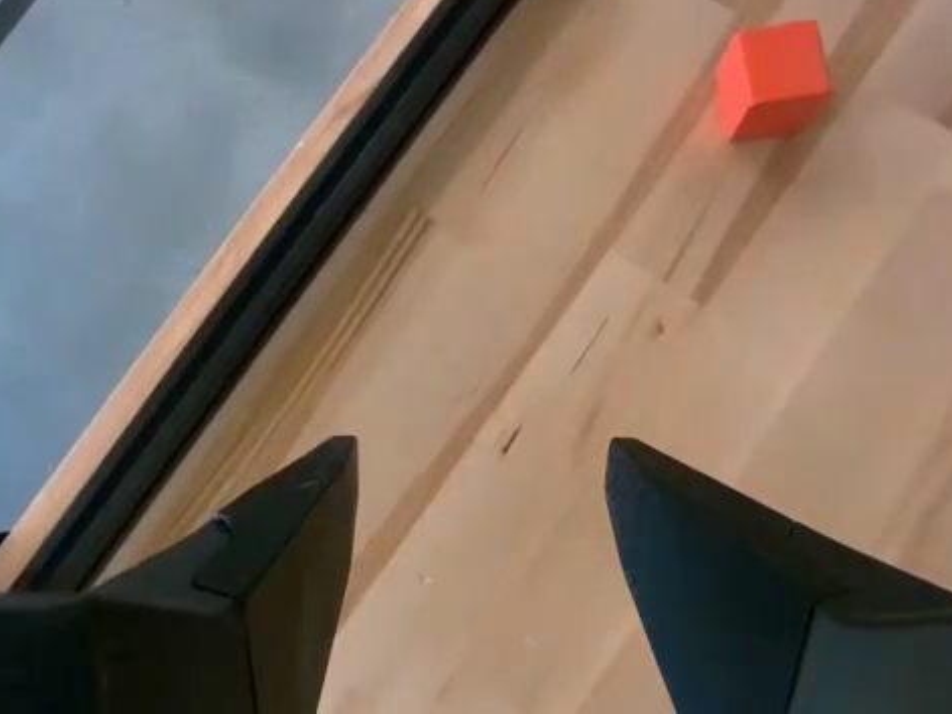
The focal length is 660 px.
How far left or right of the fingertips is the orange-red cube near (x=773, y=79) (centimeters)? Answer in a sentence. The lateral offset of the orange-red cube near (x=773, y=79) from the gripper fingertips is 11.5 cm right.
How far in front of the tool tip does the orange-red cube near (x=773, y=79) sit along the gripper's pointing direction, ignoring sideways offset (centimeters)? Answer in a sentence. Ignoring sideways offset, the orange-red cube near (x=773, y=79) is ahead of the fingertips along the gripper's axis by 16.4 cm.
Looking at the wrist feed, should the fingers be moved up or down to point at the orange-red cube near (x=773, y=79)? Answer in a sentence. In my own camera frame, to point at the orange-red cube near (x=773, y=79) I have to go up.
